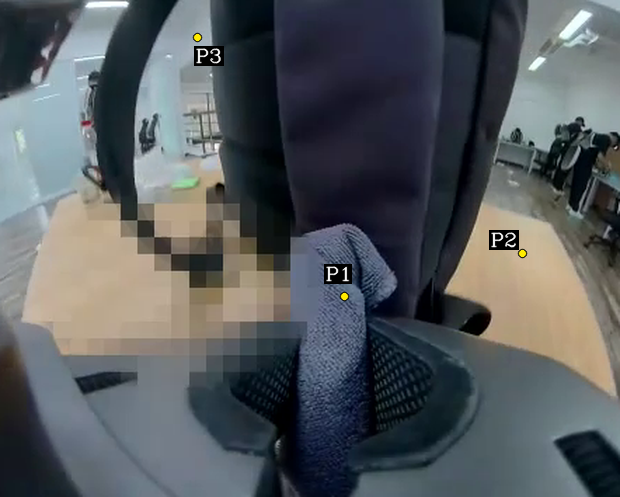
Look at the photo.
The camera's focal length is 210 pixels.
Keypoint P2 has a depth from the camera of 28 cm.
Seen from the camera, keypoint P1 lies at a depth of 8 cm.
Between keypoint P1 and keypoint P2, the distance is 42 cm.
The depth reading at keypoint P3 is 246 cm.
